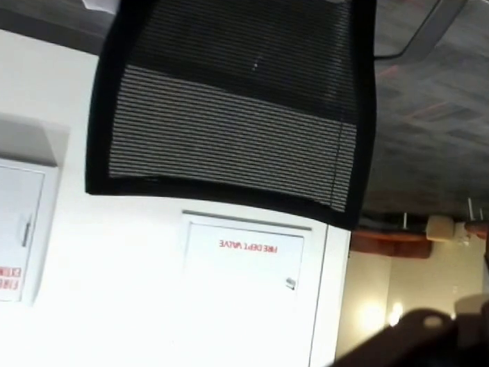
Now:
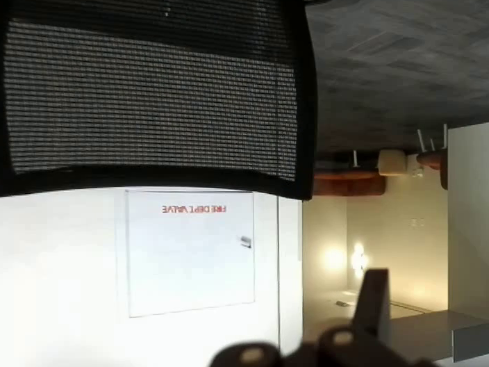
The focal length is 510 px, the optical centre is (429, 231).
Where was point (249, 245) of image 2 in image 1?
[293, 286]
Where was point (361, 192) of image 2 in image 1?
[407, 254]
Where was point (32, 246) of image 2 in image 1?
[99, 263]
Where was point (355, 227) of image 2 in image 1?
[396, 287]
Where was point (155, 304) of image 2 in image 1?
[197, 333]
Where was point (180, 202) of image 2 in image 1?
[236, 238]
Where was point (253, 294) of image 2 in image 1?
[289, 336]
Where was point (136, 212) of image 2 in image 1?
[196, 243]
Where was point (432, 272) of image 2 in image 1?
hidden
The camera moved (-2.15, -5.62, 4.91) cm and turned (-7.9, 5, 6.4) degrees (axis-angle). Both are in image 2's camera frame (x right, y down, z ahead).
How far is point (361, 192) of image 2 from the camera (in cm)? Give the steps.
Match in image 1: (407, 254)
Lens distortion: small
With the camera's turn undone = (407, 254) rotated by (7.9, -5, -6.4) degrees = (361, 188)
Parallax in y = 188 - 192 = -4 px, too small to triangulate
Depth ~ 646.0 cm
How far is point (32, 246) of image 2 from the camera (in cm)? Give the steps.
Match in image 1: (99, 263)
Lens distortion: small
With the camera's turn undone = (99, 263) rotated by (7.9, -5, -6.4) degrees = (36, 234)
Parallax in y = 234 - 246 = -12 px
Pixels from centre = 234 - 231 = 3 px
Depth = (focal length * move down - pixels from centre * move ahead) / parallax = (510 * (-5.62) - 3 * 4.91) / (-12) = (-2866.2 - 14.73) / (-12) = -2880.93 / (-12) = 240.1 cm
